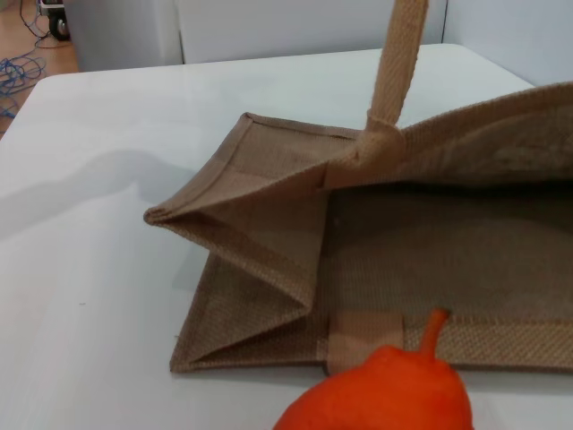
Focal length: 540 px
Of point (49, 329) and point (44, 153), the one with the larger depth is point (44, 153).
Point (64, 115) is at a depth of 0.614 m.
From where the picture was taken, point (249, 299) is about 0.330 m away.
Measured from the camera, point (149, 151) is 0.530 m away.
Of point (525, 262) and point (62, 164), the one with the larger depth is point (62, 164).
A straight line from point (64, 115) to point (525, 262) would be 0.504 m long.
